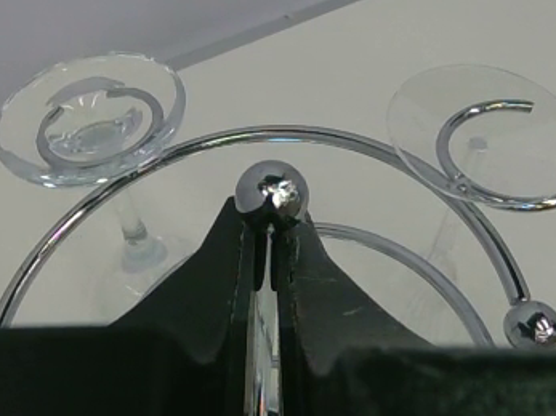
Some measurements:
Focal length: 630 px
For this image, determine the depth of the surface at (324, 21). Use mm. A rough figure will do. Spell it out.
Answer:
Six hundred thirty millimetres
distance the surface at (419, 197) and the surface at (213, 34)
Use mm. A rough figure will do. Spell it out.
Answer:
Two hundred seventy-one millimetres
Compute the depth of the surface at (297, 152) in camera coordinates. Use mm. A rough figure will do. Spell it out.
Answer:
Five hundred twenty-three millimetres
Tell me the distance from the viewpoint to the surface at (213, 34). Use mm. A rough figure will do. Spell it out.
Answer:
Six hundred eighteen millimetres
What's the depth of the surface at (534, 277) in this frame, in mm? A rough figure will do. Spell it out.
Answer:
Four hundred fifty-seven millimetres
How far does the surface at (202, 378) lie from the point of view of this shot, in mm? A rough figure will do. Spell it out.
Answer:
Forty-five millimetres
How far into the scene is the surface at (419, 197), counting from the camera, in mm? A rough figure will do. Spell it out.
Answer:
Four hundred ninety-seven millimetres
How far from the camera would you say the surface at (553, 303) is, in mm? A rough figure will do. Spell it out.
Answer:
Four hundred forty-five millimetres
